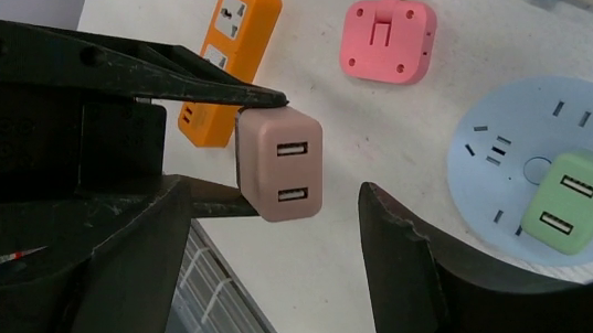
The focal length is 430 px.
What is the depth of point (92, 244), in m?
0.09
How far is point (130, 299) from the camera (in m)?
0.10
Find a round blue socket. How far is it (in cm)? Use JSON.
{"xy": [533, 119], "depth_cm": 22.7}
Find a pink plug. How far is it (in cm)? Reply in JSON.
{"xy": [389, 31], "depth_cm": 29.9}
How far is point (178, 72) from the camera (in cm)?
19.6
